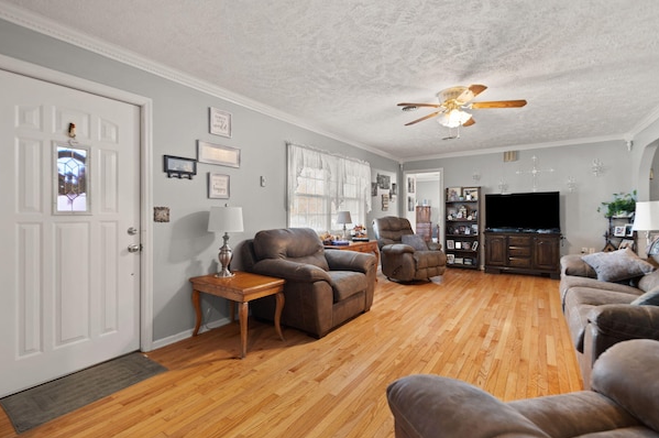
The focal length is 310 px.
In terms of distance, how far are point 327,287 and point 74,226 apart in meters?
2.08

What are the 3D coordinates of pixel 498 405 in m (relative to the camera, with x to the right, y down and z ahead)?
(0.47, 0.52, 0.89)

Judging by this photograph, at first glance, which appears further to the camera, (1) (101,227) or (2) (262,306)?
(2) (262,306)

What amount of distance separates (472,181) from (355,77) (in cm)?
455

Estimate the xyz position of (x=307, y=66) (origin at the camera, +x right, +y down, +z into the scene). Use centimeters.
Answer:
(-20, -136, 277)

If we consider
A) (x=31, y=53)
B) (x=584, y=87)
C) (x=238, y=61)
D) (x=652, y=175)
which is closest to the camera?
(x=31, y=53)

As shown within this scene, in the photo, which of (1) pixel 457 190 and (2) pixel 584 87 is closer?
(2) pixel 584 87

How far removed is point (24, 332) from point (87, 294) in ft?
1.31

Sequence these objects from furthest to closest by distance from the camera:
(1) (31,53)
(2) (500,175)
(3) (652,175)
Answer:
(2) (500,175)
(3) (652,175)
(1) (31,53)

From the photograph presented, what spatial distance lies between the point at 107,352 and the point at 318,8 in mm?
2978

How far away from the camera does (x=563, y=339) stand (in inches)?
116

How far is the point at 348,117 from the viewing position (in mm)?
4229

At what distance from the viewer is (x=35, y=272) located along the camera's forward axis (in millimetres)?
2097

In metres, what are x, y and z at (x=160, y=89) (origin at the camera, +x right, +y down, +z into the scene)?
(-1.52, -1.16, 2.76)

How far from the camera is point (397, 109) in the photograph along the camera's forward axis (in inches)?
155

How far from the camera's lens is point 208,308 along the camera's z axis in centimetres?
315

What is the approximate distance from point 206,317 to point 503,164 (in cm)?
602

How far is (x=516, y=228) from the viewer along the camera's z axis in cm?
602

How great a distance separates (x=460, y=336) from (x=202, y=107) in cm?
338

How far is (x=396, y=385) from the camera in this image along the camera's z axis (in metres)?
1.09

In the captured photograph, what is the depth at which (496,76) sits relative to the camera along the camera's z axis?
9.74ft

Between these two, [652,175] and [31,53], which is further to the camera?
[652,175]

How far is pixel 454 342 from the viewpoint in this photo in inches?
114
